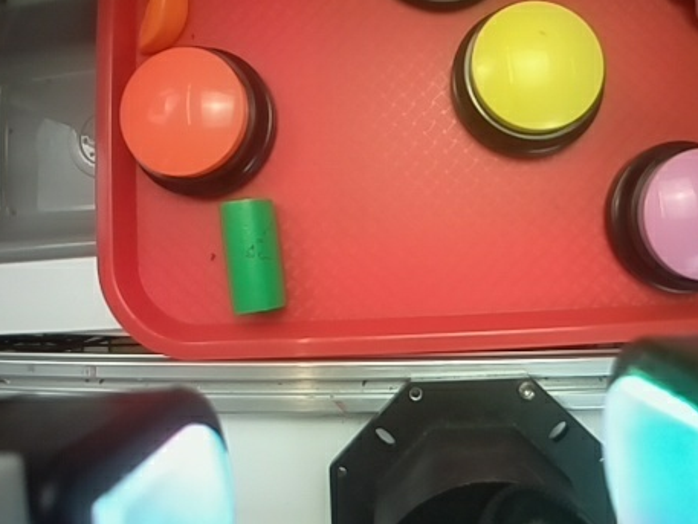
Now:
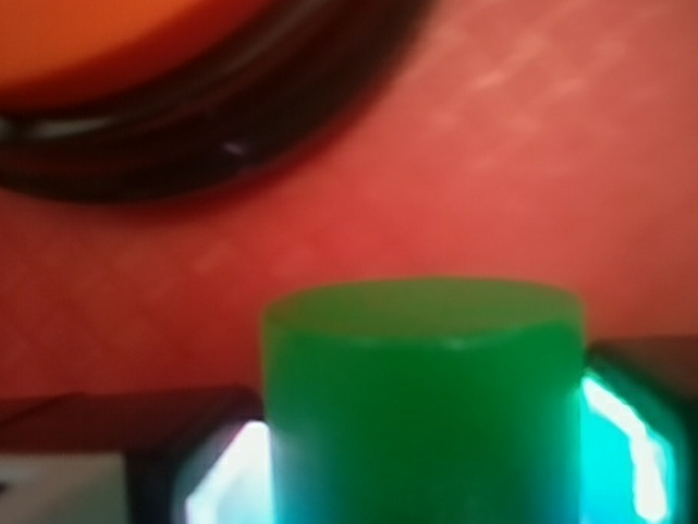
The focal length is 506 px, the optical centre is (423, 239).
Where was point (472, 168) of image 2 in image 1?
[290, 175]
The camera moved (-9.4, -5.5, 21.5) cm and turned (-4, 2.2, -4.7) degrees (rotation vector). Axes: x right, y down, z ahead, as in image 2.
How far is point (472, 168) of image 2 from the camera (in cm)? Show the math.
Same point in image 1: (290, 175)
Lens distortion: small
Corrected for the turn = (290, 175) rotated by (4, -2.2, 4.7) degrees = (275, 126)
Shift in x = 275 - 472 = -197 px
Pixels from centre = 275 - 423 = -148 px
Depth = (focal length × move right - pixels from centre × move ahead) / shift = (506 × (-9.4) - (-148) × 21.5) / (-197) = (-4756.4 - (-3182)) / (-197) = -1574.4 / (-197) = 8.0 cm
